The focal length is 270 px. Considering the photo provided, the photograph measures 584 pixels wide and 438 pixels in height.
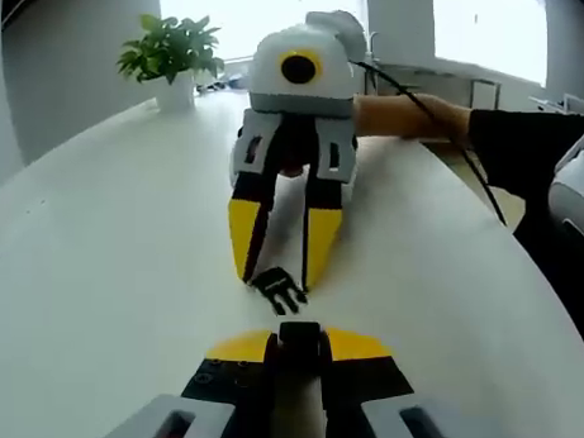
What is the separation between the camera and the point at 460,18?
5.258 feet

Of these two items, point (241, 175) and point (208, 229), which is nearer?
point (241, 175)

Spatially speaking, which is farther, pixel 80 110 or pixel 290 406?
pixel 80 110

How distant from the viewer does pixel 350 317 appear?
132mm

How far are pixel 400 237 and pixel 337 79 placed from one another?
4.73 inches

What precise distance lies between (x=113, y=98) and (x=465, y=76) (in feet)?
11.256

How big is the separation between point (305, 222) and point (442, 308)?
0.323ft

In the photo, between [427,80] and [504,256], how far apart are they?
2.494m

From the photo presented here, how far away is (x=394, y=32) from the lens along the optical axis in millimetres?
1762

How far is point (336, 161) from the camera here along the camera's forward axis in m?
0.184

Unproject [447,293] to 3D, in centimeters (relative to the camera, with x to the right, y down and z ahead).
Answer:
(9.2, 4.4, 13.5)

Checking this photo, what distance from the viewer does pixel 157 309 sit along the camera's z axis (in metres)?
0.141

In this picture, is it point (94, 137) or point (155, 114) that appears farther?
point (155, 114)

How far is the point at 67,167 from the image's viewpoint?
1.389ft

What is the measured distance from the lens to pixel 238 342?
9.6 centimetres

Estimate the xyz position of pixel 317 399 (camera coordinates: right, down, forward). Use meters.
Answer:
(0.011, 0.078, 0.096)

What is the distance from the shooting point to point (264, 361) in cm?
8.3

